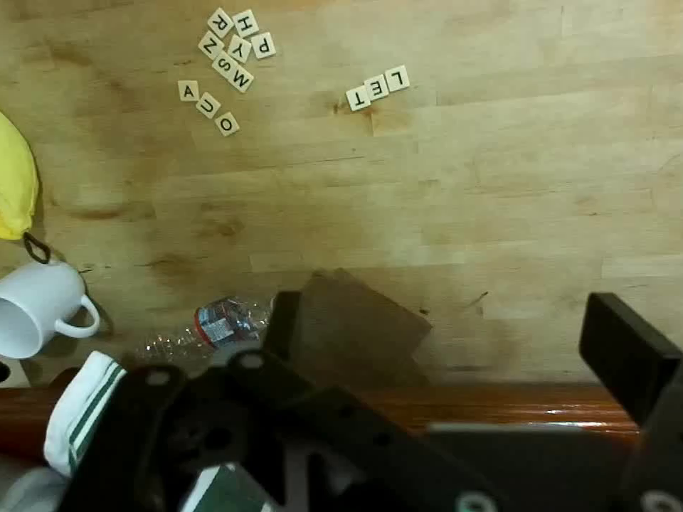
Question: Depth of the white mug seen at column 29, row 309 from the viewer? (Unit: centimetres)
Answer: approx. 55.4 centimetres

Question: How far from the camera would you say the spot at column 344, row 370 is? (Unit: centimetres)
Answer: approx. 63.4 centimetres

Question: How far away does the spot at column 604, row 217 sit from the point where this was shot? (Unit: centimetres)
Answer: approx. 50.0 centimetres

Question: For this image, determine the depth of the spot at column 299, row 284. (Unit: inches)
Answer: approx. 23.1 inches

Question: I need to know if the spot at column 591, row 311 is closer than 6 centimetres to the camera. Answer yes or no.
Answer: no

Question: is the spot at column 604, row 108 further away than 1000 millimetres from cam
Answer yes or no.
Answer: no

